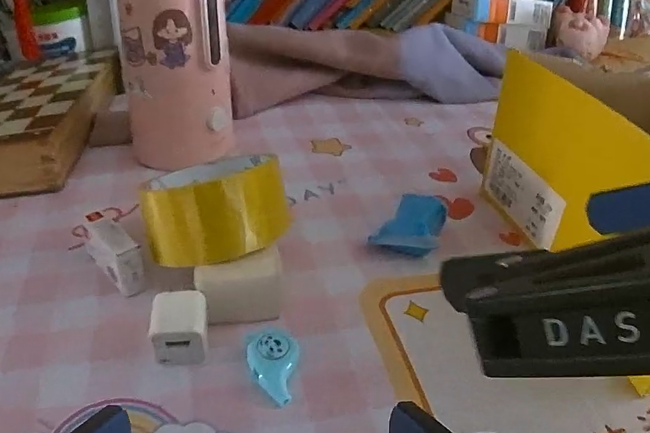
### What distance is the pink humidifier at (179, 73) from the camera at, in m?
0.347

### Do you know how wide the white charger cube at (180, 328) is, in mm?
28

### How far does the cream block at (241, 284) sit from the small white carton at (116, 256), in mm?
71

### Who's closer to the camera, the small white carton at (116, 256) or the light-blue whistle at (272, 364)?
light-blue whistle

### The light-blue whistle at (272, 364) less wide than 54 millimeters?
Yes

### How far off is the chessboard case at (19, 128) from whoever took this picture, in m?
0.370

